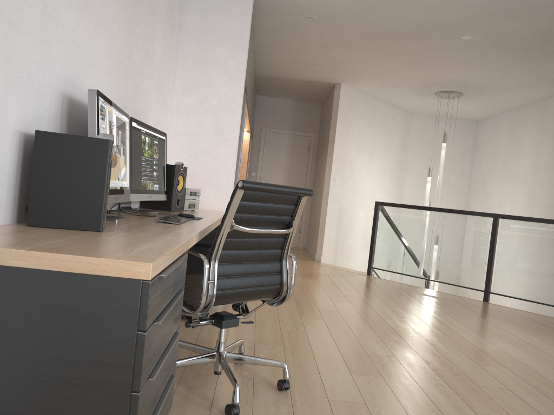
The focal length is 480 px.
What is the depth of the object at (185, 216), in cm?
291.1
